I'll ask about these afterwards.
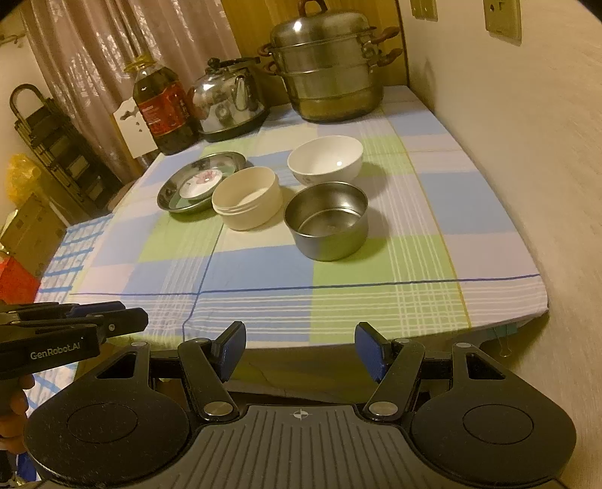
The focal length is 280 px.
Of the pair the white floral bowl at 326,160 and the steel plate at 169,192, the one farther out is the steel plate.
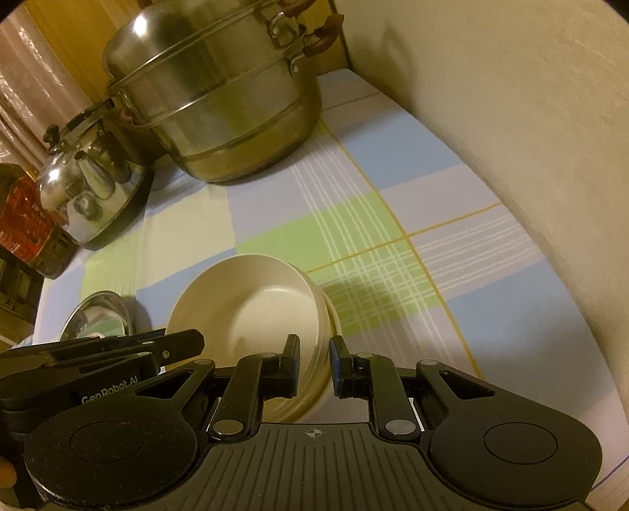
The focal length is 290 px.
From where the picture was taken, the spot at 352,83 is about 465 millimetres away.
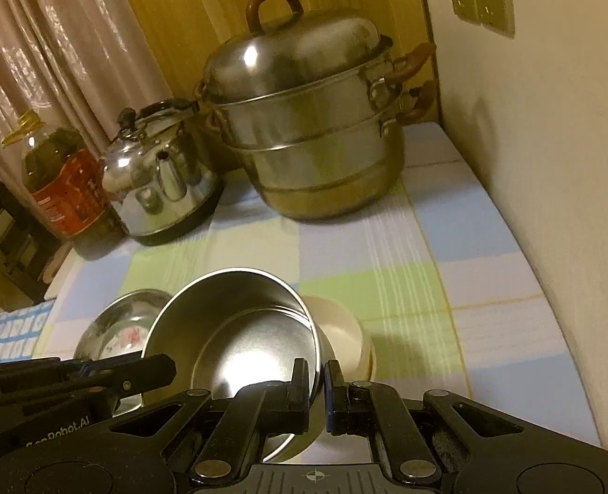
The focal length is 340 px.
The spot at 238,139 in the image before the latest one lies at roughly 329 millimetres from the camera.
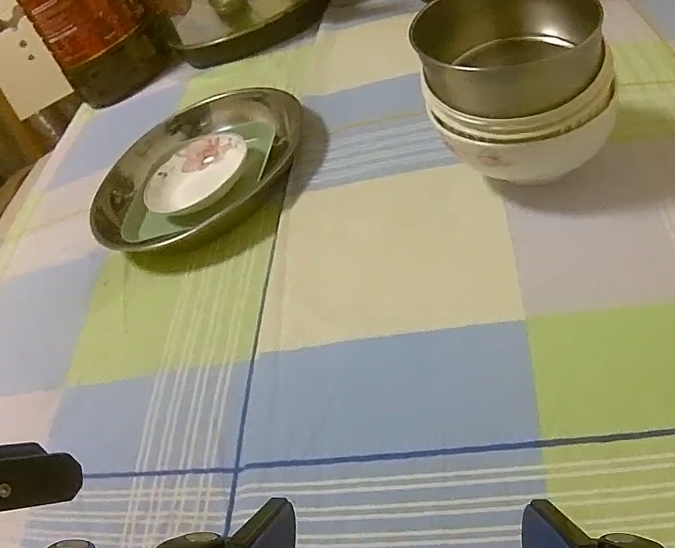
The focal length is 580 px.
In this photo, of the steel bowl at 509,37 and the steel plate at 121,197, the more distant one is the steel plate.
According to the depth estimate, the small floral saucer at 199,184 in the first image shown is 598 millimetres from the camera.
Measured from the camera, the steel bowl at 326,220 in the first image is 412 millimetres away.
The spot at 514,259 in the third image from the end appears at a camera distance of 231 millimetres.
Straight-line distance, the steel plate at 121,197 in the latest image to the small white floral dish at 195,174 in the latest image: 75 millimetres.
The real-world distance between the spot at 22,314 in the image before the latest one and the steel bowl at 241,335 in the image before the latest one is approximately 1595 millimetres.
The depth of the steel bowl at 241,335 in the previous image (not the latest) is 195 millimetres.
